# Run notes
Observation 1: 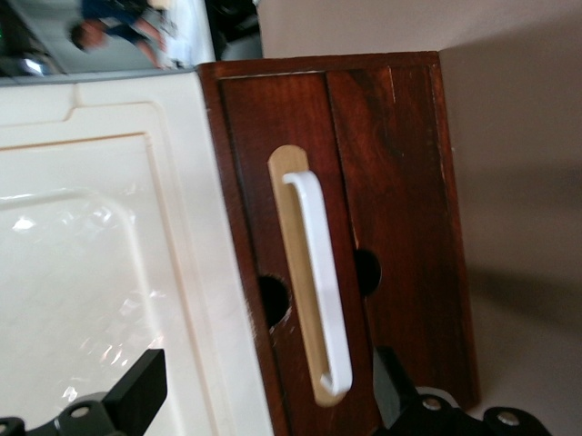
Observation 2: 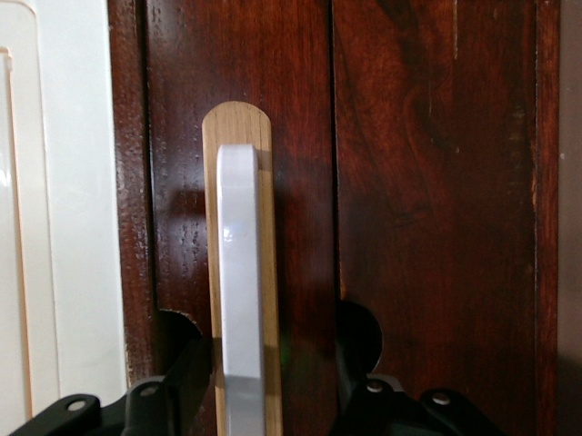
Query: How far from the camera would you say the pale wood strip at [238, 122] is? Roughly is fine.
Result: 15 centimetres
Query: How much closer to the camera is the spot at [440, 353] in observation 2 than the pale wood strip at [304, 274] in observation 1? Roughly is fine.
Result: 10 centimetres
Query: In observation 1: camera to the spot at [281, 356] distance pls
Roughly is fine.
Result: 27 centimetres
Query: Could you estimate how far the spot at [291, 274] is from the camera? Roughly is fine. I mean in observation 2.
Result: 16 centimetres
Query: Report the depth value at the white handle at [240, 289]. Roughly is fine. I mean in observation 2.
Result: 13 centimetres
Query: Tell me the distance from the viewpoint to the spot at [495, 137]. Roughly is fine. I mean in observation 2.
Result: 16 centimetres
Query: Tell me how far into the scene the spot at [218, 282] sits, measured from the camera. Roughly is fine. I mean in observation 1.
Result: 25 centimetres
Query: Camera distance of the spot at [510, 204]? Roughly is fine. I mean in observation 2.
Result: 17 centimetres
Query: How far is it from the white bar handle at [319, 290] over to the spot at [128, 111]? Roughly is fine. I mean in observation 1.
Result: 17 centimetres
